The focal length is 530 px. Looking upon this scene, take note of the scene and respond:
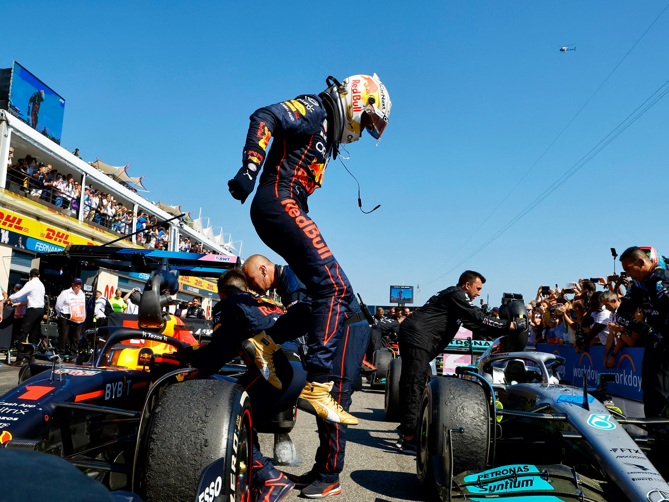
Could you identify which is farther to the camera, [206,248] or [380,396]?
[206,248]

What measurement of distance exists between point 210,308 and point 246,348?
83.5 feet

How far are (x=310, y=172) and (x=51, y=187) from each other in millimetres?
19618

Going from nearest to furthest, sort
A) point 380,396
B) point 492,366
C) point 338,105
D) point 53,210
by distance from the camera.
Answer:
1. point 338,105
2. point 492,366
3. point 380,396
4. point 53,210

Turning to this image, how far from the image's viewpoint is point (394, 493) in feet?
10.3

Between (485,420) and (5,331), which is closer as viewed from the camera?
(485,420)

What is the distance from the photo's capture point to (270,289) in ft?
13.8

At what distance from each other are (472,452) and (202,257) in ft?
16.9

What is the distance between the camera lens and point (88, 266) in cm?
891

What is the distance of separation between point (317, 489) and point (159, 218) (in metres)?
32.7

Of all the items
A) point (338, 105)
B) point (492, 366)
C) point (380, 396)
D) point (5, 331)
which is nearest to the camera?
point (338, 105)

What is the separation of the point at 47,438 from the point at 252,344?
942 mm

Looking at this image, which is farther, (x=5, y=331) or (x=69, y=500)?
(x=5, y=331)

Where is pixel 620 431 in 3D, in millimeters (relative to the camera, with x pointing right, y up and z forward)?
(1395, -878, 2574)

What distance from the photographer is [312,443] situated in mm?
4467

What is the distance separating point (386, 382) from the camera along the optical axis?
701 centimetres

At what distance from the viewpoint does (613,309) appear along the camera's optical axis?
753 centimetres

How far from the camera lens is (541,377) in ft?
14.4

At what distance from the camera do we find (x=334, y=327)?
259cm

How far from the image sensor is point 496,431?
2944 mm

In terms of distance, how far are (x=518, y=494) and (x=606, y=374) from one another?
1347 mm

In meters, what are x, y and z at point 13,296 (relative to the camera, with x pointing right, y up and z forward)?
(-6.13, -0.87, 10.41)

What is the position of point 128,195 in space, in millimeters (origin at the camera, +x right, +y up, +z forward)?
(-11204, 3021, 29384)
